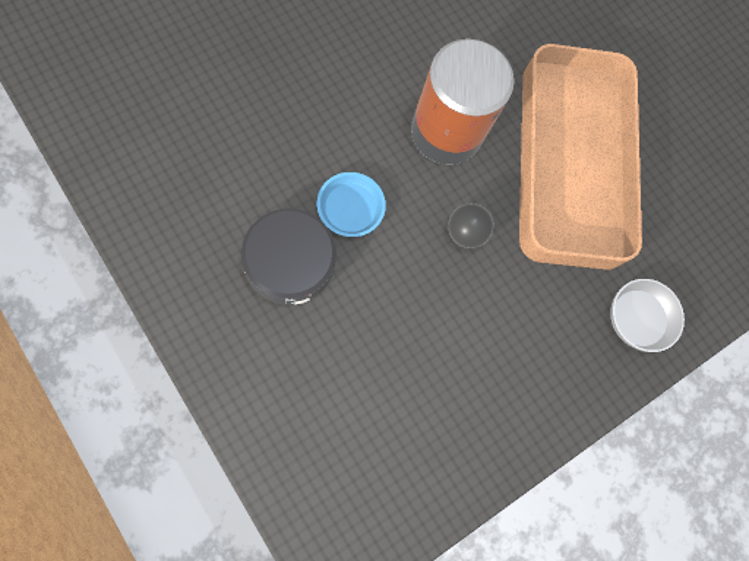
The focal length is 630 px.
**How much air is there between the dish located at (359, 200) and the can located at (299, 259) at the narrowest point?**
around 0.4 cm

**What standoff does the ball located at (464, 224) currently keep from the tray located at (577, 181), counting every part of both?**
around 3.4 cm

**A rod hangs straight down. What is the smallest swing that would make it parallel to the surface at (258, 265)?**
around 89°

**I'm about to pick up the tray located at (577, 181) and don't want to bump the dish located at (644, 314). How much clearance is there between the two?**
around 1.9 cm

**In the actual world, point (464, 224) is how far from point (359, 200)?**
around 10.7 cm

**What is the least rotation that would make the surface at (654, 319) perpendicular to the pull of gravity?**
around 0°

